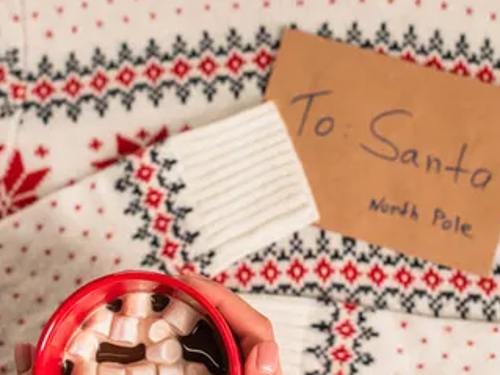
* **d(the ribbed cuff @ (240, 185), the point at (286, 283)):** 0.067 meters
* **the ribbed cuff @ (240, 185) depth:** 0.792 meters
* **depth at the kraft paper card:** 0.800 meters
* **Distance (the kraft paper card @ (402, 149), the point at (101, 200)):** 0.191 meters
* **distance from camera to the point at (481, 306):** 0.790 meters
* **distance camera to the point at (276, 261):** 0.792 meters
* **depth to the point at (286, 283):** 0.791 meters
* **the point at (101, 200) distance from viewpoint:** 0.784 meters
